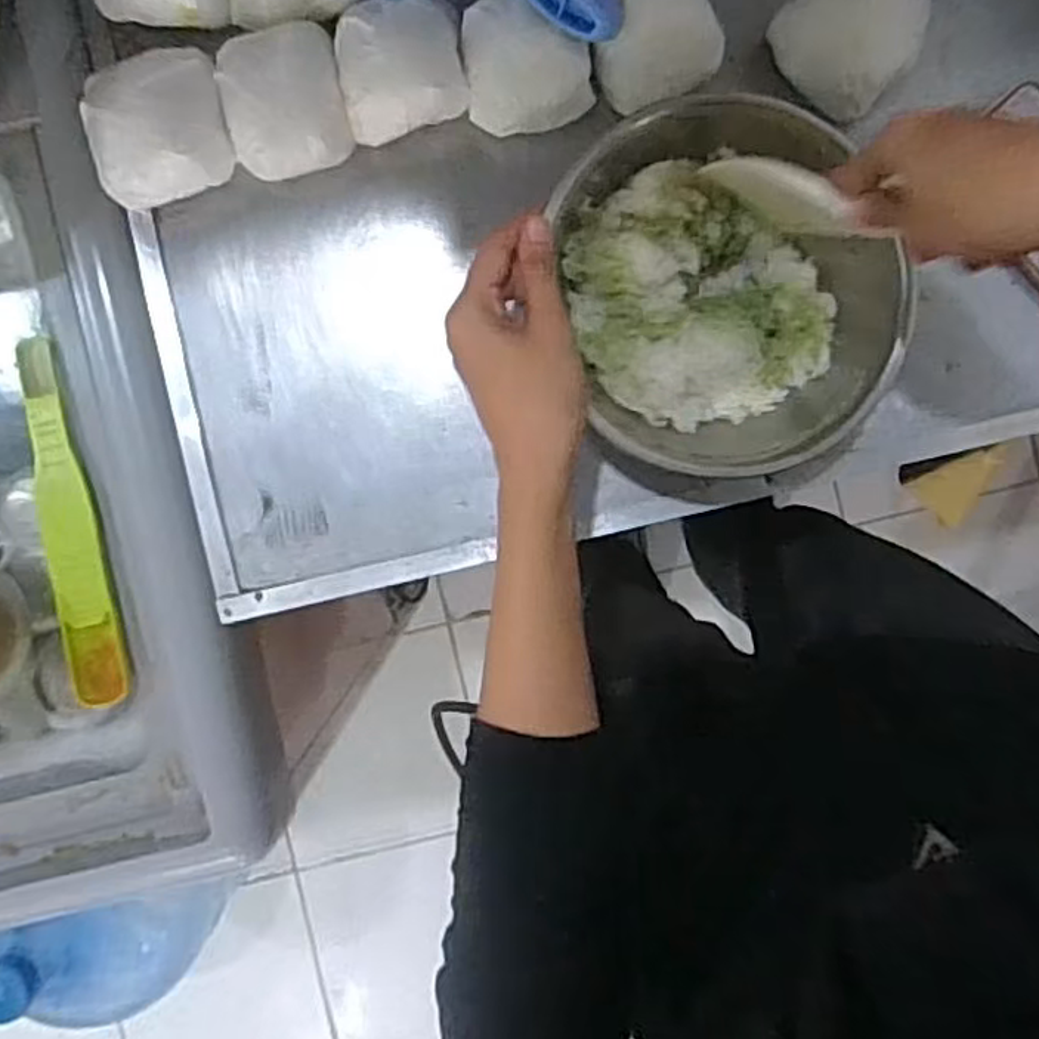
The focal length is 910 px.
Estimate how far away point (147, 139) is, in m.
0.482
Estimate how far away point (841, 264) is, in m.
0.446
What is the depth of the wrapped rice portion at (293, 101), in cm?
51.3
